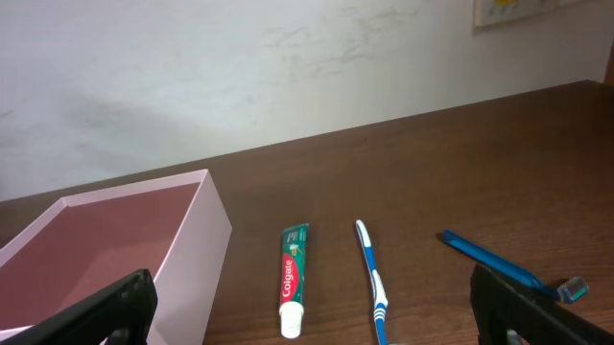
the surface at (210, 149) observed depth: 0.64 metres
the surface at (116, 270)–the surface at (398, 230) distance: 0.34 metres
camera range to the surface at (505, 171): 0.40 metres
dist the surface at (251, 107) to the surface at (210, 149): 0.13 metres
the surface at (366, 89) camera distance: 0.59 metres
